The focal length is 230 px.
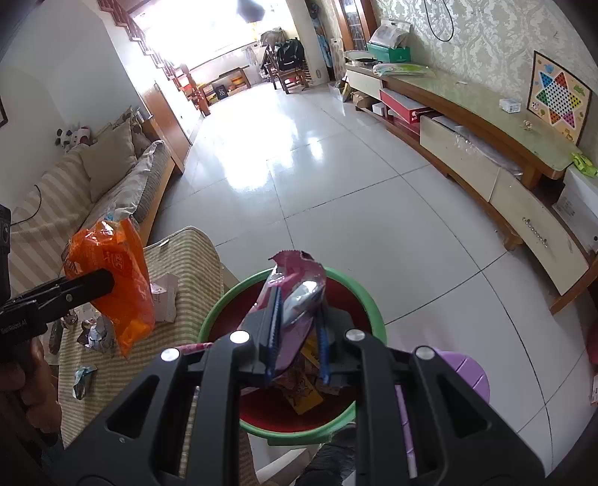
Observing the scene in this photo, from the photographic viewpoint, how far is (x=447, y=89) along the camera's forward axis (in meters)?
0.685

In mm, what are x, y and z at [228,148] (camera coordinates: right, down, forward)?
(-587, -738, 1812)

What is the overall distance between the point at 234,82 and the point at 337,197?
3.986 metres

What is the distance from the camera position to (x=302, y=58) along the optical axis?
7.149 feet

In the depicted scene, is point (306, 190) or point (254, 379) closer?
point (254, 379)

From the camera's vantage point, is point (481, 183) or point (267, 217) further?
point (267, 217)

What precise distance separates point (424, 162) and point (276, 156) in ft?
3.009

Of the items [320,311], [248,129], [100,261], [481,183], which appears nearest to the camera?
[320,311]

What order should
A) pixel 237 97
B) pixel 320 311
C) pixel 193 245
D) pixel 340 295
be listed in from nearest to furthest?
pixel 320 311
pixel 340 295
pixel 193 245
pixel 237 97

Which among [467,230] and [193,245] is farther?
[467,230]

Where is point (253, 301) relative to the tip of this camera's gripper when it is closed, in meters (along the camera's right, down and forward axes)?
(-0.071, 0.070, 0.222)

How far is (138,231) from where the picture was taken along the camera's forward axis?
0.965 meters

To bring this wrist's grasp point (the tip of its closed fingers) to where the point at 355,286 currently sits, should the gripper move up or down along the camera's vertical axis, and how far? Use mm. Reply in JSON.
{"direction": "down", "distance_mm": 28}

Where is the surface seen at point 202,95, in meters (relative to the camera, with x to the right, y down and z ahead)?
(-1.529, -2.247, 2.986)

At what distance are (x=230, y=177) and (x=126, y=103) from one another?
1.214 meters

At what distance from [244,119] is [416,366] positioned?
2.623 meters

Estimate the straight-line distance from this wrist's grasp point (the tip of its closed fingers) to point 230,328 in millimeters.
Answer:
247

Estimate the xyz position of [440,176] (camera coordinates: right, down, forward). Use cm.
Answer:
(68.7, -28.1, 92.9)

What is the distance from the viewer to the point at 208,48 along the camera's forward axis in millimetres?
2878

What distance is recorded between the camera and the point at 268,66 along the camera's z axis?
8.670 feet

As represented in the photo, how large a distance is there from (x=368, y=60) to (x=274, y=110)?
1.250 m

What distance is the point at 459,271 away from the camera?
63.8 cm

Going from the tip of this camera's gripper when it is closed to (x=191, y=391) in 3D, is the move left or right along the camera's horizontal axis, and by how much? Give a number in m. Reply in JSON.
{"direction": "left", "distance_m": 0.039}

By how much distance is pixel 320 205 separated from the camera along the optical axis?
1034 millimetres

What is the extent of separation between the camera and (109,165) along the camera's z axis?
1156 mm

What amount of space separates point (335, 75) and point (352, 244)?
2.482m

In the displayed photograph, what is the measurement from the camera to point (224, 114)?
2735 millimetres
